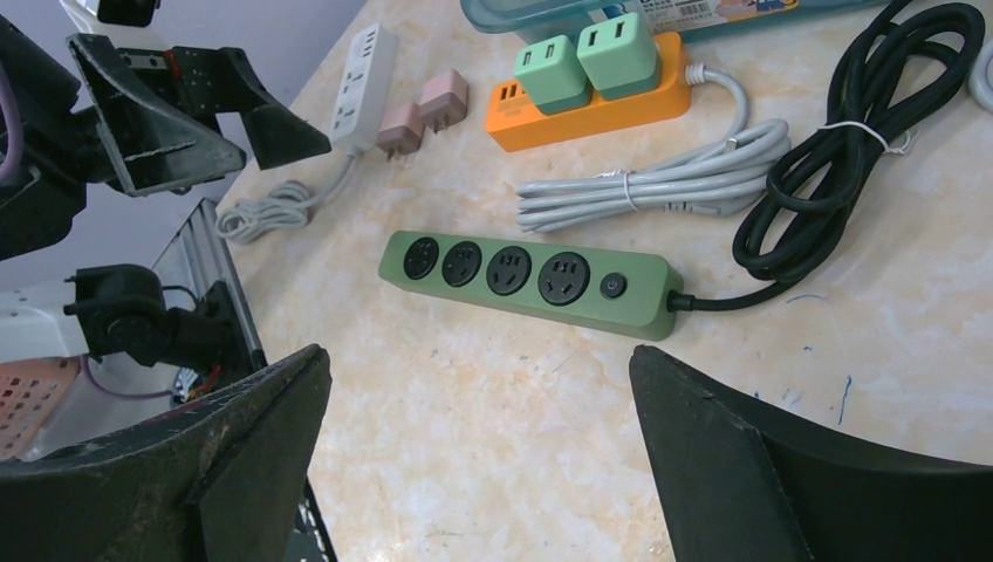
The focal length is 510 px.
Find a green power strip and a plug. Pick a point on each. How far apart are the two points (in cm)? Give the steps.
Green power strip: pixel (597, 289), depth ≈ 30.9 cm
Plug: pixel (618, 55), depth ≈ 31.0 cm
Offset in the image plane ≈ 14.4 cm
Depth offset = 31.0 - 30.9 = 0.1 cm
Total distance = sqrt(offset in the image plane^2 + depth offset^2) = sqrt(14.4^2 + 0.1^2) = 14.4 cm
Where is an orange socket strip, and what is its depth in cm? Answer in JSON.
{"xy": [522, 129], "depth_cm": 39.9}
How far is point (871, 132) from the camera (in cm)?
25.1
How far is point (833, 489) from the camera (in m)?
0.063
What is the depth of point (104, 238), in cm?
73.9
